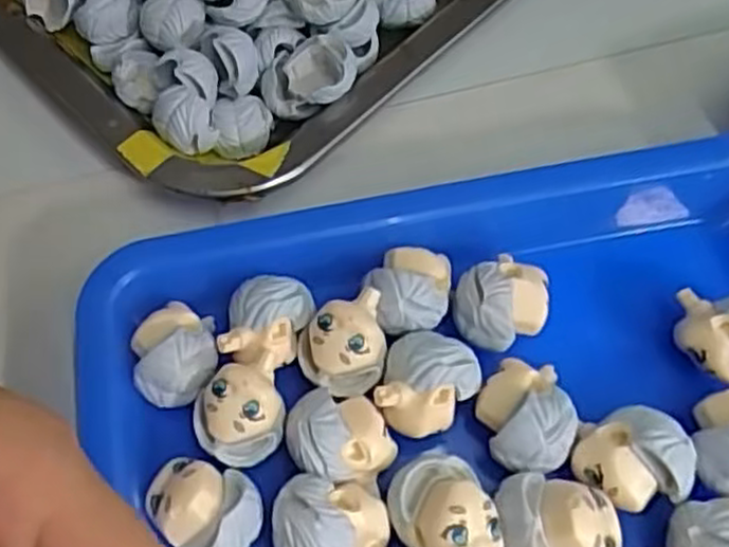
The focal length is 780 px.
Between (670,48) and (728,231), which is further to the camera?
(670,48)

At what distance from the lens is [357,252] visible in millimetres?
231

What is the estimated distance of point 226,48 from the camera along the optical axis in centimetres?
24.1

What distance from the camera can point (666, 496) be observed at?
0.702 feet

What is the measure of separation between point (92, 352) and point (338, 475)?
7.5 centimetres

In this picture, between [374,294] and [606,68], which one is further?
[606,68]

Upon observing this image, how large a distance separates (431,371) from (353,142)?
0.272ft

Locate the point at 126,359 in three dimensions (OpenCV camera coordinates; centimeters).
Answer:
(-6.7, 2.3, 21.7)

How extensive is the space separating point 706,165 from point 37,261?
8.41 inches

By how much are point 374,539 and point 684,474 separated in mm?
76

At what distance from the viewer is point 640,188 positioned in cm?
24.5

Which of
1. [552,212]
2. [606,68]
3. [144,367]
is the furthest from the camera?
[606,68]

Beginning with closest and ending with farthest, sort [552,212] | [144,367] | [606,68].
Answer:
1. [144,367]
2. [552,212]
3. [606,68]

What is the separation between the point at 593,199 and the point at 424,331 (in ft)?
0.218

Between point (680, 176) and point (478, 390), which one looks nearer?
point (478, 390)

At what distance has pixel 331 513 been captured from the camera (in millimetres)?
197

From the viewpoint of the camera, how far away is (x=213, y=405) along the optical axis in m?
0.203

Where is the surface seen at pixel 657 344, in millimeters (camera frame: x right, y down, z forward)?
(81, 18, 242)

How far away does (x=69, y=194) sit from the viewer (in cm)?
25.4

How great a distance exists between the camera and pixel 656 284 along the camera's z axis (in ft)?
0.819

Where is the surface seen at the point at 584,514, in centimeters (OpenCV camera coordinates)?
(4.9, 5.4, 20.1)

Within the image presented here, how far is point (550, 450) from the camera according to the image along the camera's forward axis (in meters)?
0.210

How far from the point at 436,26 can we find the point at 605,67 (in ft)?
0.216
